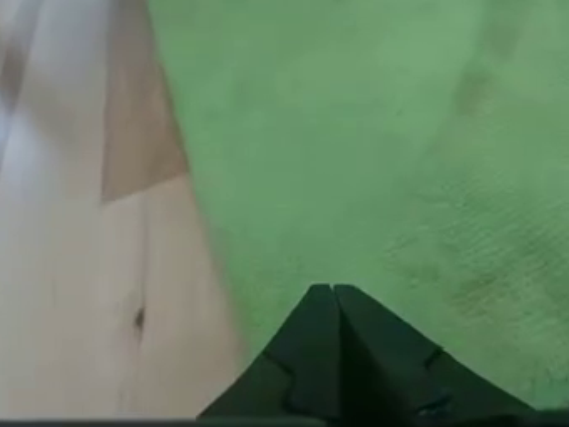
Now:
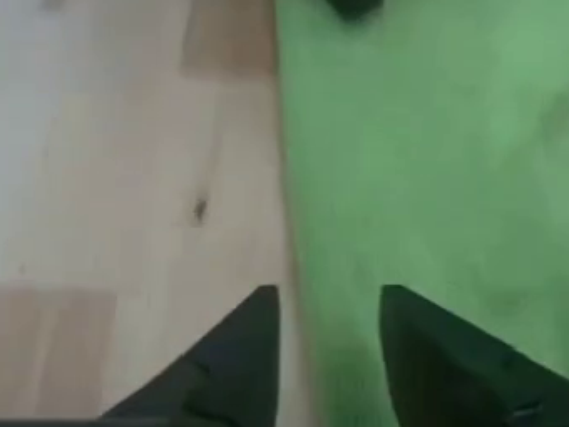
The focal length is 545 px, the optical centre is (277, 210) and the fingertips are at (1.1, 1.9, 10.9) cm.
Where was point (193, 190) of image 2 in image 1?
[127, 303]
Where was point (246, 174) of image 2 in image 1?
[178, 267]
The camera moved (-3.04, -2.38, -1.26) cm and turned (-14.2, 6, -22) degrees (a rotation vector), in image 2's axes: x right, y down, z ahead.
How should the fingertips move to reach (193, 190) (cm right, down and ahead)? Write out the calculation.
Same point in image 1: (127, 303)
Lens distortion: small
Corrected for the turn = (127, 303) rotated by (14.2, -6, 22) degrees = (65, 94)
Disparity in x = 65 − 193 = -128 px
Pixels from centre = 65 − 277 = -212 px
Depth = (focal length × move right − pixels from centre × move ahead) ÷ disparity = (545 × (-3.04) − (-212) × (-1.26)) ÷ (-128) = (-1656.8 − 267.12) ÷ (-128) = -1923.92 ÷ (-128) = 15.0 cm
Right of the camera = (x − centre x) × depth ÷ focal length = (193 − 277) × 15.0 ÷ 545 = -2.3 cm
Down from the camera = (y − centre y) × depth ÷ focal length = (190 − 210) × 15.0 ÷ 545 = -0.6 cm
Offset = (right, down, depth) − fingertips = (-2.3, -0.6, 15.0) − (1.1, 1.9, 10.9) = (-3.4, -2.5, 4.1) cm
Between the fingers? no
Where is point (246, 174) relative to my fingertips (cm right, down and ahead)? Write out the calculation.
Same point in image 1: (178, 267)
Lens distortion: small
Corrected for the turn = (178, 267) rotated by (14.2, -6, 22) degrees = (128, 80)
Disparity in x = 128 − 246 = -118 px
Pixels from centre = 128 − 277 = -149 px
Depth = (focal length × move right − pixels from centre × move ahead) ÷ disparity = (545 × (-3.04) − (-149) × (-1.26)) ÷ (-118) = (-1656.8 − 187.74) ÷ (-118) = -1844.54 ÷ (-118) = 15.6 cm
Right of the camera = (x − centre x) × depth ÷ focal length = (246 − 277) × 15.6 ÷ 545 = -0.9 cm
Down from the camera = (y − centre y) × depth ÷ focal length = (174 − 210) × 15.6 ÷ 545 = -1.0 cm
Offset = (right, down, depth) − fingertips = (-0.9, -1.0, 15.6) − (1.1, 1.9, 10.9) = (-2.0, -2.9, 4.7) cm
Between the fingers? no
